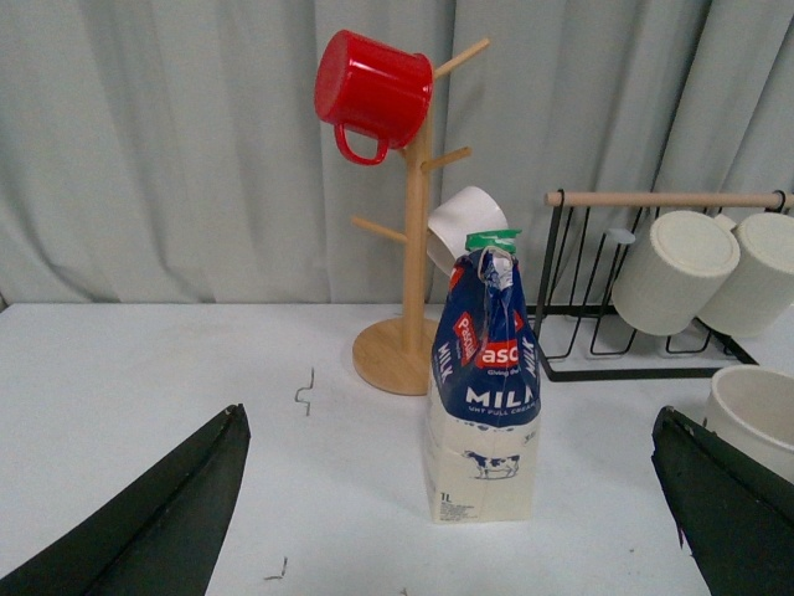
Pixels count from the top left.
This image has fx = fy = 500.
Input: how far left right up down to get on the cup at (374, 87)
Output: Just 1.0 inches left and 1.1 inches up.
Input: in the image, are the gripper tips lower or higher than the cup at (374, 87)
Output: The gripper tips are lower in the image.
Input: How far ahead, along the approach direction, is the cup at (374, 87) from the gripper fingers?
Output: That'd be 12.2 inches.
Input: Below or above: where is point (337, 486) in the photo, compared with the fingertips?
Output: Point (337, 486) appears below the fingertips in the photo.
